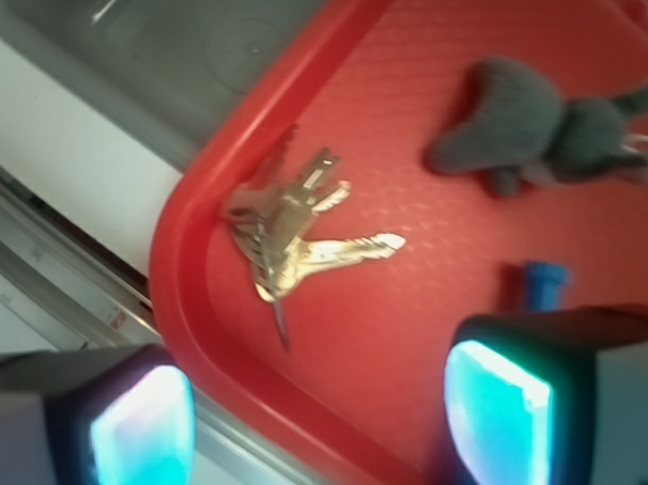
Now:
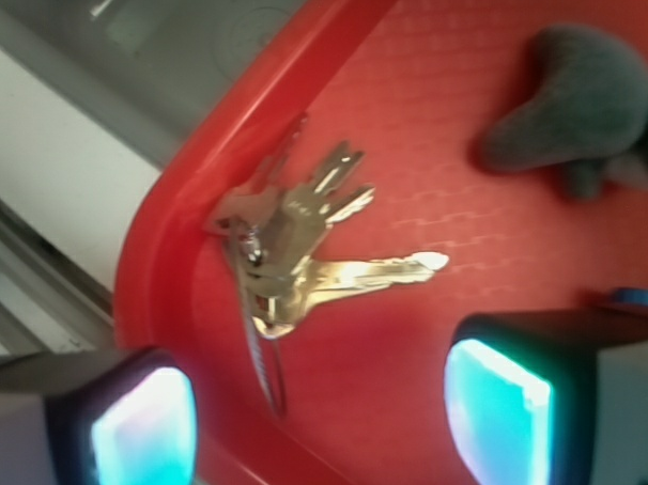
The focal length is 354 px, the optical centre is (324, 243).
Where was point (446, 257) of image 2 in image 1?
[403, 239]
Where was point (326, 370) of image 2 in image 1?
[312, 324]
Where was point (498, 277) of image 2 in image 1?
[441, 253]
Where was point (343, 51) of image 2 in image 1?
[325, 75]
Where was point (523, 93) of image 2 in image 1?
[464, 111]
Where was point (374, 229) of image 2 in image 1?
[349, 216]
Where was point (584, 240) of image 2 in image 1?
[506, 226]
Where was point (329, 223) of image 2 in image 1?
[315, 212]
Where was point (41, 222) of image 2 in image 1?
[69, 210]
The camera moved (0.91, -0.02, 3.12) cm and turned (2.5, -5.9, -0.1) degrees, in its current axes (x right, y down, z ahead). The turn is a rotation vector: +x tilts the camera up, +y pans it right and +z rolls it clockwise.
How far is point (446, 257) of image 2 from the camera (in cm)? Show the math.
Same point in image 1: (403, 239)
Lens distortion: small
Corrected for the turn = (403, 239) rotated by (-2.5, 5.9, 0.1) degrees = (442, 255)
Disparity in x = 442 - 446 = -4 px, too small to triangulate
Depth ≈ 10.8 cm
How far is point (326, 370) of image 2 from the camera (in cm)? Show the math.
Same point in image 1: (312, 324)
Lens distortion: small
Corrected for the turn = (312, 324) rotated by (-2.5, 5.9, 0.1) degrees = (348, 341)
Disparity in y = 341 - 370 = -29 px
Pixels from centre = 341 - 243 = 98 px
Depth = (focal length × move down - pixels from centre × move ahead) / disparity = (354 × (-0.02) - 98 × 3.12) / (-29) = (-7.08 - 305.76) / (-29) = -312.84 / (-29) = 10.8 cm
